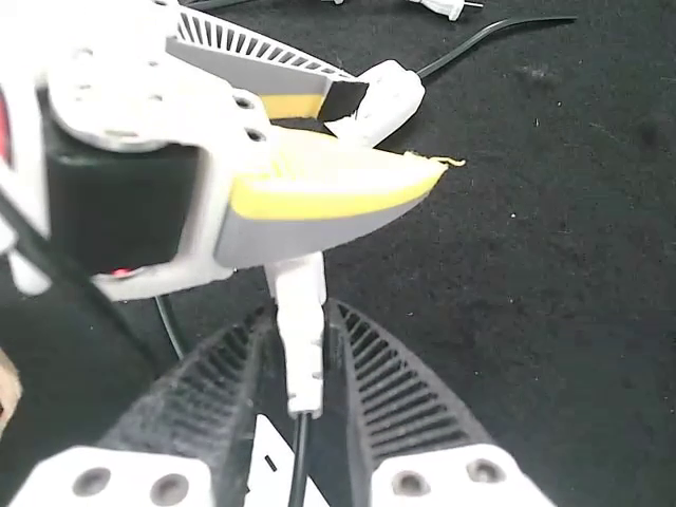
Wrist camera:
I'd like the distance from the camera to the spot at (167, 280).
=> 0.092 m
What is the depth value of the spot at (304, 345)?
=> 0.112 m
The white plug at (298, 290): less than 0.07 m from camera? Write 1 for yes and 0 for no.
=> 0
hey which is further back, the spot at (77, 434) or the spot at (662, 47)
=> The spot at (662, 47)
